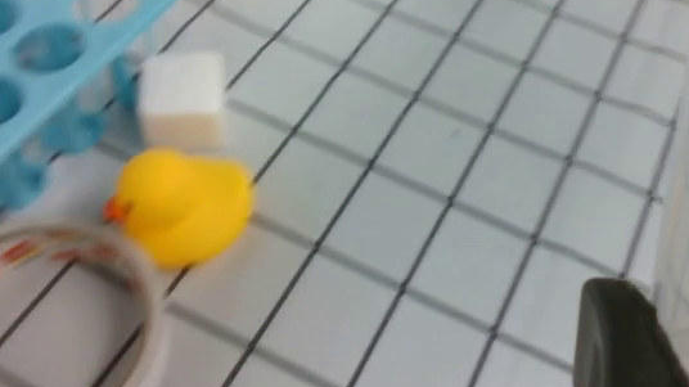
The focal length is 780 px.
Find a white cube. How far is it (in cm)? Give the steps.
Position in the image: (181, 102)
Edge pixels: (138, 101), (224, 101)
Size in the image = 224 - 138 = 86 px
True size: about 3.4 cm
Distance = focal length * true size / size in the image = 780 * 3.4 / 86 = 30.8 cm
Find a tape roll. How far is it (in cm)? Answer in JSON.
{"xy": [70, 241], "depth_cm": 29.8}
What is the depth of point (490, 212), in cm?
34.3
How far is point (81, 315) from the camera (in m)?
0.289
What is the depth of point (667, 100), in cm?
40.1
